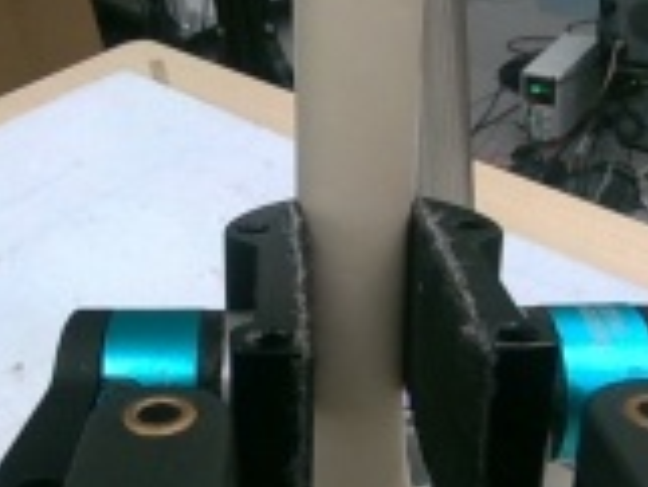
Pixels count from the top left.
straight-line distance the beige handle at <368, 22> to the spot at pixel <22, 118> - 26.3 inches
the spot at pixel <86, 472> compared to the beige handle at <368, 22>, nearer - The spot at pixel <86, 472>
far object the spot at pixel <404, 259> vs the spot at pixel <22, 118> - The spot at pixel <22, 118>
